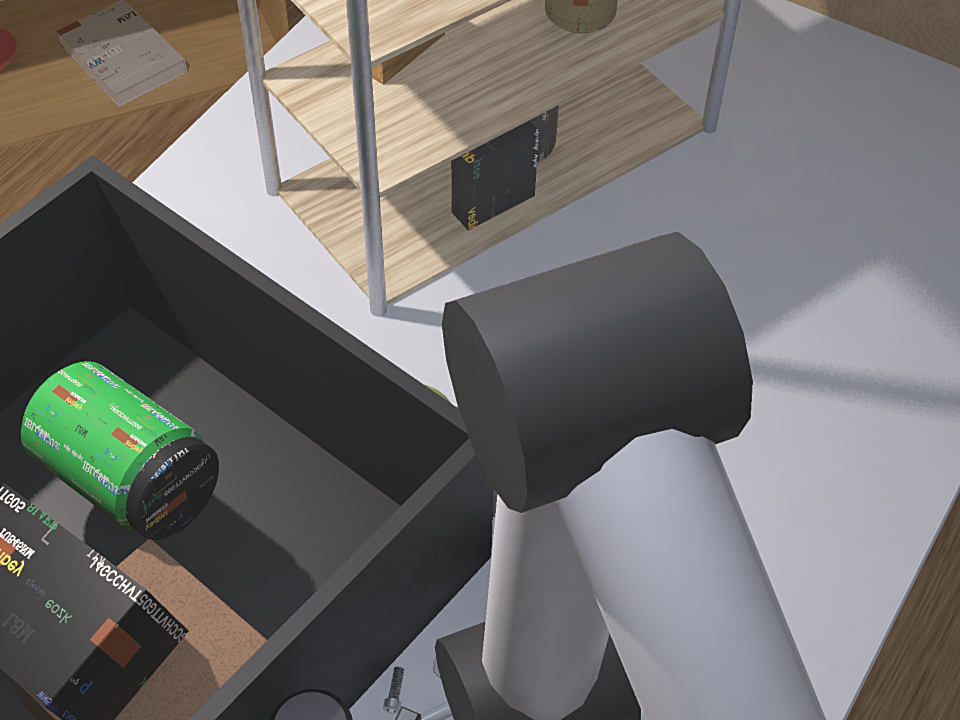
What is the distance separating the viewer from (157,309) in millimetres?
1230

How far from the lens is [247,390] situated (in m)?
1.213

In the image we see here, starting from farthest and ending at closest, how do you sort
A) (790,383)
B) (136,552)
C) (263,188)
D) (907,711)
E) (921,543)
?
(907,711), (263,188), (790,383), (921,543), (136,552)

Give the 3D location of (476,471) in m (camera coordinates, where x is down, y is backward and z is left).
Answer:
(0.075, -1.004, 0.002)

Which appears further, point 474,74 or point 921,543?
point 474,74

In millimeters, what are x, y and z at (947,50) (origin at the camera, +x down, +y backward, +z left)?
(-303, -1452, -457)

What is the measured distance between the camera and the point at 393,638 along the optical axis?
1053 millimetres

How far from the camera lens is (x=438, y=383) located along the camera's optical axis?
122.8 cm

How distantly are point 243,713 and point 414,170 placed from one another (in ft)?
1.523

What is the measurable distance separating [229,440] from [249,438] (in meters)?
0.016

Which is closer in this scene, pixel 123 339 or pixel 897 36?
pixel 123 339

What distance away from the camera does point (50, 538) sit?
0.988m

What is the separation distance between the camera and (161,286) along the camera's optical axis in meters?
1.191

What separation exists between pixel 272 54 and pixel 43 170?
935 mm

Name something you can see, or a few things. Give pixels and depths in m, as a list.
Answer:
- bolt [394,692]: 1.057 m
- jar [120,450]: 1.028 m

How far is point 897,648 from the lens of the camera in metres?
1.817

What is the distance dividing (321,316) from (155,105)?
1.407m

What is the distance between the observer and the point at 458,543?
1054 millimetres
